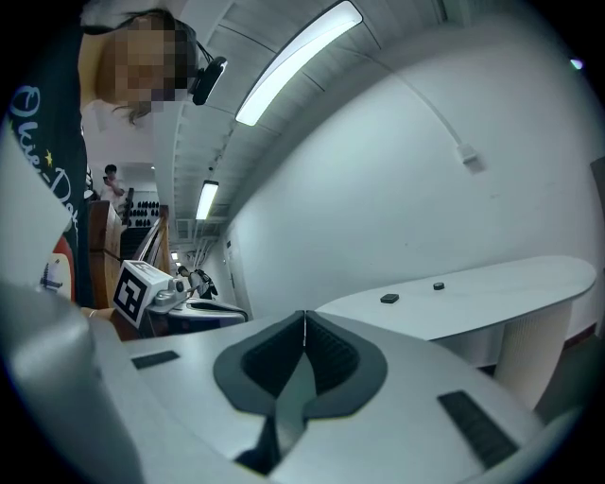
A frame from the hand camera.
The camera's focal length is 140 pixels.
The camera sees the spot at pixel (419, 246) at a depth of 72.5 cm.
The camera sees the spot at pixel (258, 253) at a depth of 219.0 cm.
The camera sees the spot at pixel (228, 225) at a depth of 329.0 cm.
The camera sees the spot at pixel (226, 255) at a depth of 355.2 cm.
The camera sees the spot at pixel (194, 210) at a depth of 297.1 cm.
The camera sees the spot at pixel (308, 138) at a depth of 131.9 cm.
